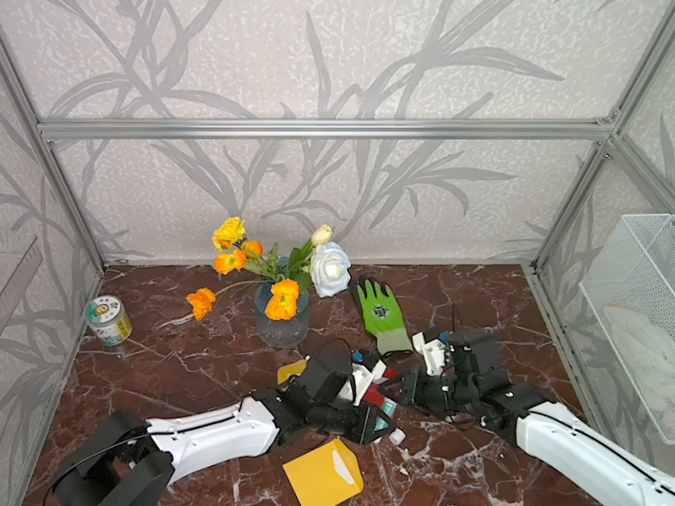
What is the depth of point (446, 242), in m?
1.237
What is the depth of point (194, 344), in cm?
107.4
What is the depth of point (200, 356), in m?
1.049
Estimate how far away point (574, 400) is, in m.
0.983
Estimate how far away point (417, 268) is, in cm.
122.8
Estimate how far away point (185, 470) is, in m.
0.509
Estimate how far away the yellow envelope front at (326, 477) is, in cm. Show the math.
Edges: (294, 493), (358, 461)
Actual span ≈ 13.2 cm
Apparent span = √((358 − 294)² + (493 − 461)²) = 72 px
Focal length ≈ 460 px
Distance = focal length × actual span / apparent span = 460 × 13.2 / 72 = 84.3 cm
